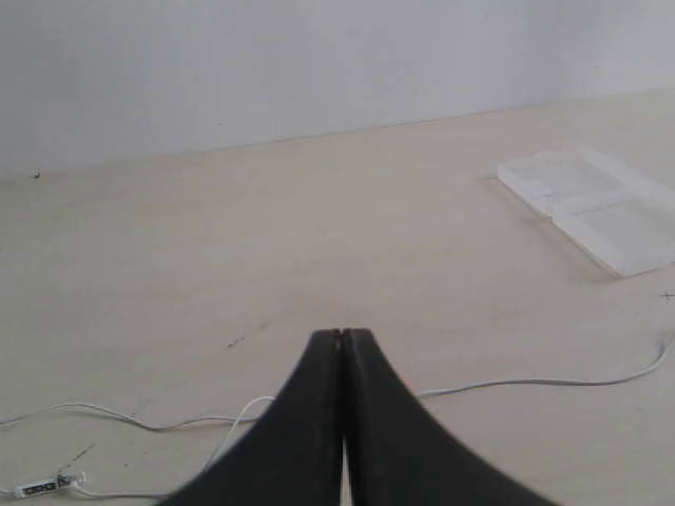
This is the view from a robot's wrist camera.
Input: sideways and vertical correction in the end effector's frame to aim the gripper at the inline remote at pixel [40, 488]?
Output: Left: 6.7 in; down: 6.8 in.
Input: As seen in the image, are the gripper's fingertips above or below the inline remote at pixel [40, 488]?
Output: Above.
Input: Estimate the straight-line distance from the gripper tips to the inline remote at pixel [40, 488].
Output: Roughly 10.7 in.
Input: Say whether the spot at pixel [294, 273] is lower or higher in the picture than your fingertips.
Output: Higher.
